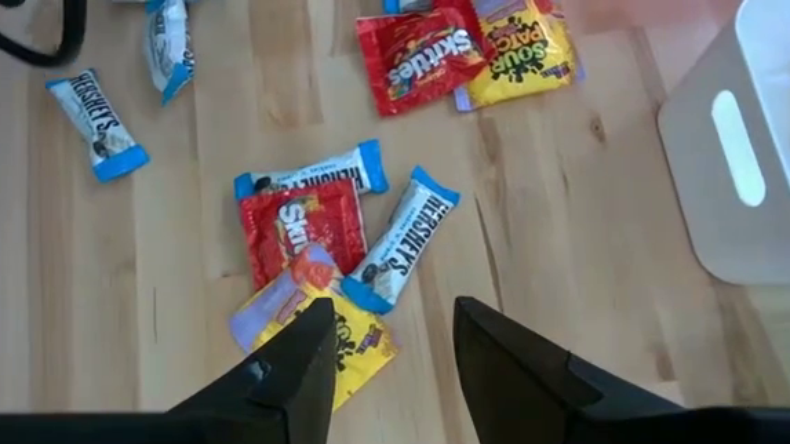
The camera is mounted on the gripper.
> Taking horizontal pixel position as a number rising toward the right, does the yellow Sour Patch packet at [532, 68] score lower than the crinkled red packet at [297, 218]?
no
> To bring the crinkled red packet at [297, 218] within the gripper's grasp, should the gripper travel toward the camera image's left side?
yes
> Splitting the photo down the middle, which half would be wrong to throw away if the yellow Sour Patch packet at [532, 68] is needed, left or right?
right
